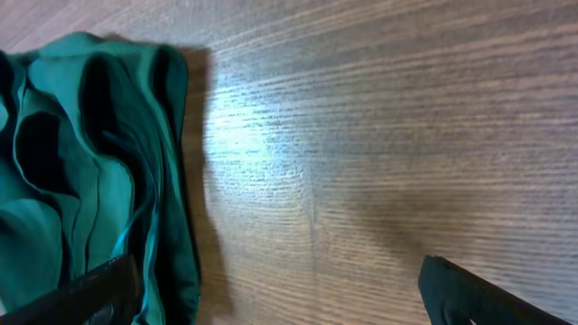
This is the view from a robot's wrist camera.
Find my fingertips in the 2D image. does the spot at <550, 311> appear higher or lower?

Lower

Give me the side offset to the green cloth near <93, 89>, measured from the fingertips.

Left by 11.4 cm

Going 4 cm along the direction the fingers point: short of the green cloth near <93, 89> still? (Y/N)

Y

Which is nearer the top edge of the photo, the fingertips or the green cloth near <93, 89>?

The green cloth near <93, 89>

